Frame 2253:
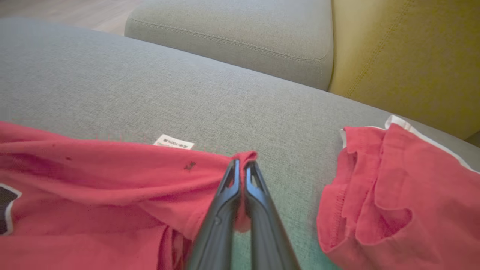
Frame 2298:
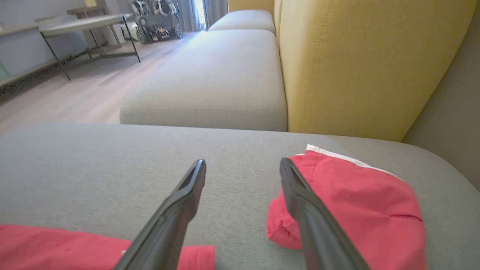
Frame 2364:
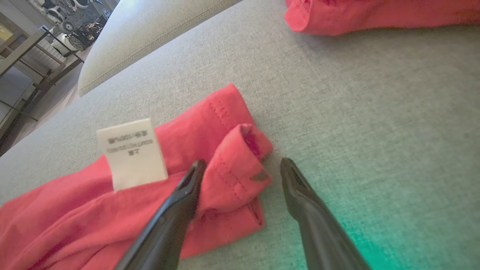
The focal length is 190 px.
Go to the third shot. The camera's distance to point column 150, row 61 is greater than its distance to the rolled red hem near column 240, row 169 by 169 mm.
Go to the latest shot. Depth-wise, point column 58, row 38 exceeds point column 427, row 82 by 2323 mm.
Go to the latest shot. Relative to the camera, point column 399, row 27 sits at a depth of 108 mm.
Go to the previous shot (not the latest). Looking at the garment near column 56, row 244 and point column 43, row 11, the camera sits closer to the garment near column 56, row 244.
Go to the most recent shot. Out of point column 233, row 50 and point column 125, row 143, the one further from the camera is point column 233, row 50.
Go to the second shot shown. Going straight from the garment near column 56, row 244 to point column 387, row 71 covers 605 mm.
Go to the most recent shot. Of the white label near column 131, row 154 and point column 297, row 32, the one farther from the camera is point column 297, row 32.
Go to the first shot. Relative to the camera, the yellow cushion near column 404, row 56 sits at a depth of 297 mm.
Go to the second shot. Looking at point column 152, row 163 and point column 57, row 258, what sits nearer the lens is point column 57, row 258.
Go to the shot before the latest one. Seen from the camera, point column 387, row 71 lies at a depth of 371 mm.
